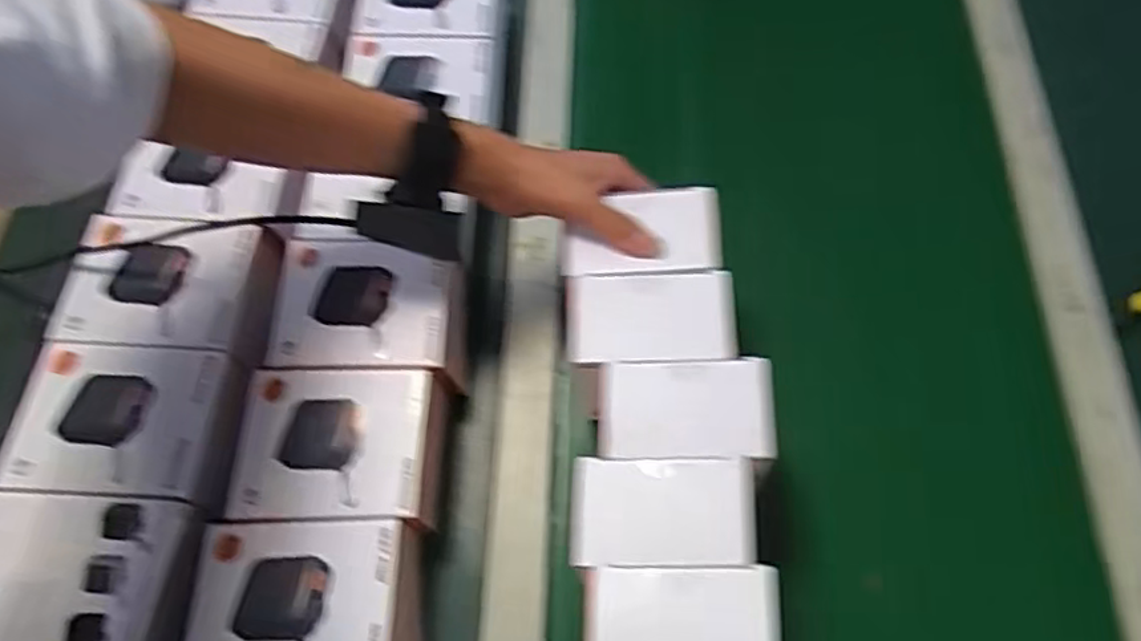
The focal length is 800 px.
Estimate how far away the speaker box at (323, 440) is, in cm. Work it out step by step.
Edges: (235, 448), (445, 448)
True size ≈ 14.1 cm
Size in the image = 445 − 235 = 210 px
Depth = focal length × true size ÷ size in the image = 800 × 14.1 ÷ 210 = 53.7 cm
